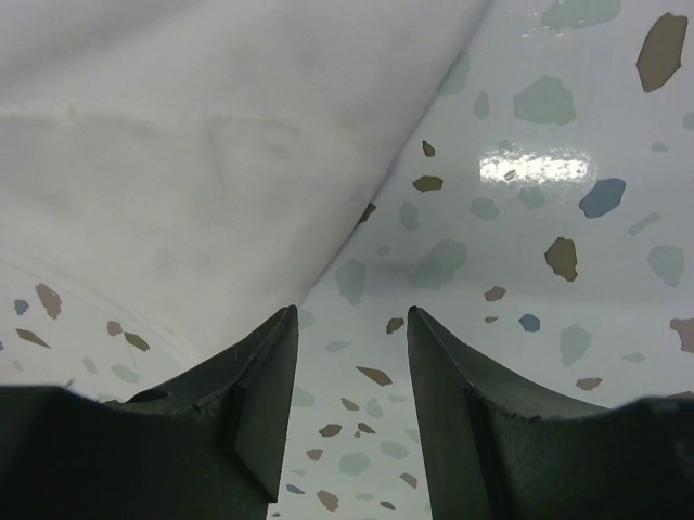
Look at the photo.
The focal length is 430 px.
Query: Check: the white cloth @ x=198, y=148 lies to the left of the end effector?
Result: Yes
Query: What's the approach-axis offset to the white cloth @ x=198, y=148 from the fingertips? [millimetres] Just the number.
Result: 53
